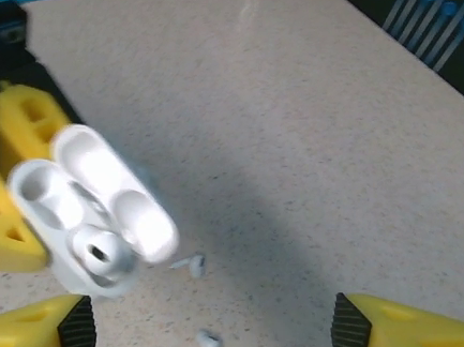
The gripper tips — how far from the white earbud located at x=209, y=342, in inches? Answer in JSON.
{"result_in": 11.3}
